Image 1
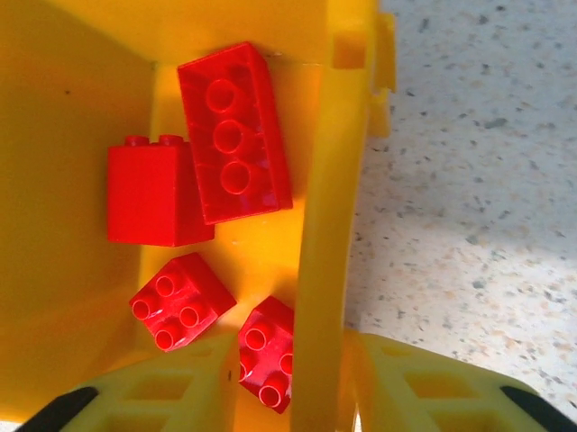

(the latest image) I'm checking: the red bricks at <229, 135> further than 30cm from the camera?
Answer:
no
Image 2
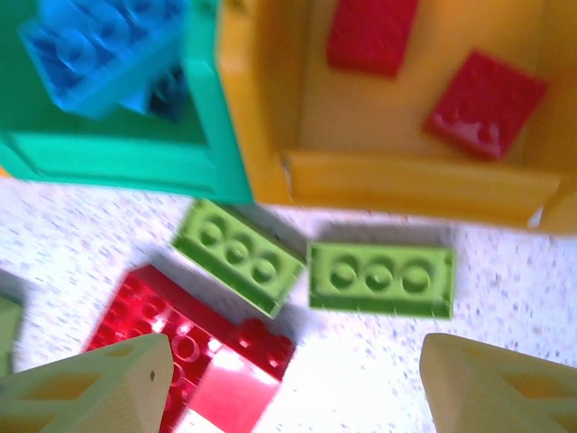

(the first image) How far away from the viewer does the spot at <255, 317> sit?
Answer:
~14.1cm
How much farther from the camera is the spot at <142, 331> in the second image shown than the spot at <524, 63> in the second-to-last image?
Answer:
5.3cm
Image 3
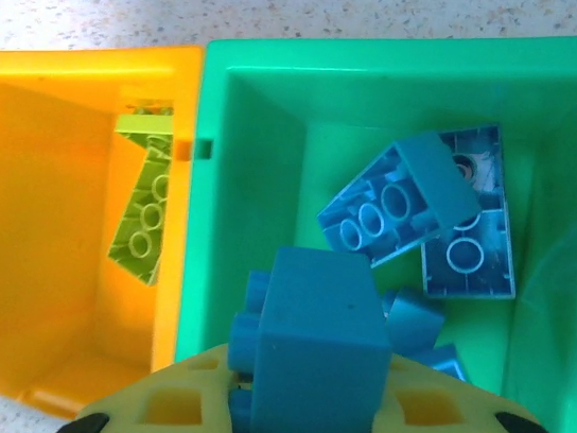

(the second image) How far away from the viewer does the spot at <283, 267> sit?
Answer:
~17.1cm
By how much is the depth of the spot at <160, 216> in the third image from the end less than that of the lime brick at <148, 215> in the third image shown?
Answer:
7.0cm
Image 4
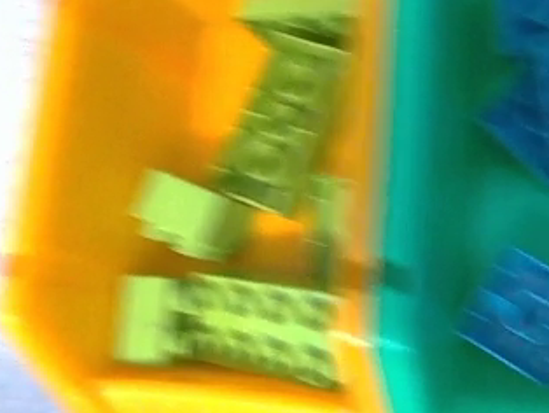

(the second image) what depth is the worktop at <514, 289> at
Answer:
~15.8cm
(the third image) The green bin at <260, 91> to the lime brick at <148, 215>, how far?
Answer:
~10.0cm
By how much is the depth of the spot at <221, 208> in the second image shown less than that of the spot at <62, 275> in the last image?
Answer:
6.6cm
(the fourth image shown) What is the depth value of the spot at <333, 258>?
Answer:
~24.3cm
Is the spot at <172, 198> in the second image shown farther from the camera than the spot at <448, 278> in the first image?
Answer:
yes
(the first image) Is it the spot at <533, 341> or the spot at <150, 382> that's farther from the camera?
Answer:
the spot at <533, 341>
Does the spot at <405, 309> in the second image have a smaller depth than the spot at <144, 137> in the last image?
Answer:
yes
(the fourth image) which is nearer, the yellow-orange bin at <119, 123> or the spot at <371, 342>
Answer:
the spot at <371, 342>
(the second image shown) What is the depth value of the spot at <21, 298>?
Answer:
~21.7cm
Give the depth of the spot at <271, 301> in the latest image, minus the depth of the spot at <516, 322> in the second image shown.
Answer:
6.8cm
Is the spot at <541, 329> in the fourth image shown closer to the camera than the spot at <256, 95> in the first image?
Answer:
no
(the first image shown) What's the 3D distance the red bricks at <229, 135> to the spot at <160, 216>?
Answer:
~4.3cm
